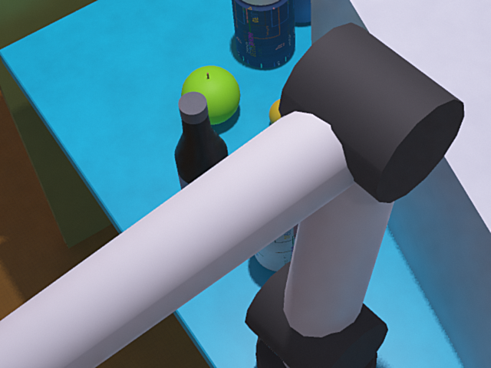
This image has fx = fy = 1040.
1. Say whether point <265, 44> is located less than 3 metres from the camera that shot this.
(a) No (b) Yes
b
2. Say the depth of point <135, 149>.
(a) 2.07 metres (b) 1.34 metres (c) 3.19 metres
b
3. Quick one: depth of point <393, 242>?
(a) 2.48 metres (b) 1.25 metres (c) 0.32 metres (d) 0.63 metres
b
4. Given 0.8 metres, is point <425, 287> nearer the camera than that?
(a) Yes (b) No
b
5. checking depth order, point <4, 199> or point <211, 113> nearer the camera?
(a) point <4, 199> (b) point <211, 113>
b
